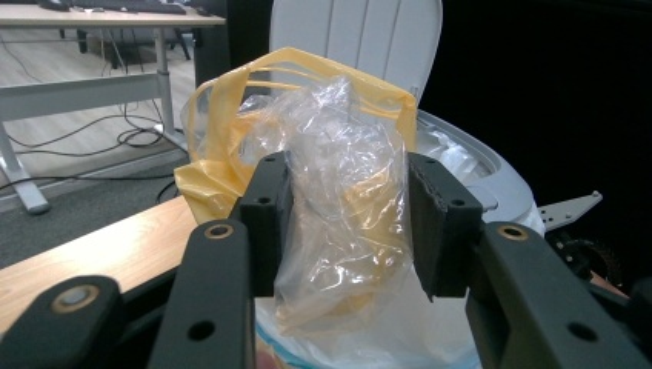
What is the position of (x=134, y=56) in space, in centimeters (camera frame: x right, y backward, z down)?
(-158.4, -274.1, -106.5)

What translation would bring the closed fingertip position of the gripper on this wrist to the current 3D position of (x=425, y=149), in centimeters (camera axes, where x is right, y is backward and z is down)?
(8.6, -21.2, -3.6)

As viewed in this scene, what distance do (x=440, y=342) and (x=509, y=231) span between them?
0.170m

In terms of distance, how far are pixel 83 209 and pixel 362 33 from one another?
1.540 metres

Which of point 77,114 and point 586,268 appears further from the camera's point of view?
point 77,114

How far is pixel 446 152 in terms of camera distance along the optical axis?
12.02 inches

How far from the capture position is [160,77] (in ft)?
5.938

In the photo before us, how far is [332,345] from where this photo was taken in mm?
225

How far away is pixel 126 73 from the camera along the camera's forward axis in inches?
97.50

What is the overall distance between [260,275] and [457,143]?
27.0 centimetres

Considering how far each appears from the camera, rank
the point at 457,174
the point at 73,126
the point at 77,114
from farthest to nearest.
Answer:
the point at 77,114 → the point at 73,126 → the point at 457,174

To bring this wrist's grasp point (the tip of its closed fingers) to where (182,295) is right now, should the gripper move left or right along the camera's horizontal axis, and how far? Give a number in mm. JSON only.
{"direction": "left", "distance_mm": 35}

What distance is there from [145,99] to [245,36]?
71.2 cm

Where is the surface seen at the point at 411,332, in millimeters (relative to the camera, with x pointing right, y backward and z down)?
(55, -214, 95)

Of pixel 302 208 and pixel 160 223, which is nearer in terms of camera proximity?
pixel 302 208

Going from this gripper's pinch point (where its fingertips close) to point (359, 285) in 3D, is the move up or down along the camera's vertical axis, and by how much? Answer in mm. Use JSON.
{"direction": "down", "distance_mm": 27}

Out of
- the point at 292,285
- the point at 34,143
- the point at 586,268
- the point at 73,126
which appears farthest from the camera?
the point at 73,126

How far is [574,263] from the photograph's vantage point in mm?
377

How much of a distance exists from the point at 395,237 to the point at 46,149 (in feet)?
7.123

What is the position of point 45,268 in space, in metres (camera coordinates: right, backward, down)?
(-0.348, -0.411, 0.104)

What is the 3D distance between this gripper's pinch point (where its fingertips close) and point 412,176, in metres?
0.020

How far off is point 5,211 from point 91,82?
67.1 cm

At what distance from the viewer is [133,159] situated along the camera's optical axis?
1750 mm

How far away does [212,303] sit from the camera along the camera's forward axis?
5.5cm

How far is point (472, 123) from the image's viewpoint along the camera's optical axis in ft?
1.633

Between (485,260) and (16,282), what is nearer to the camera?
(485,260)

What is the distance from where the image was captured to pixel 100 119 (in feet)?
6.744
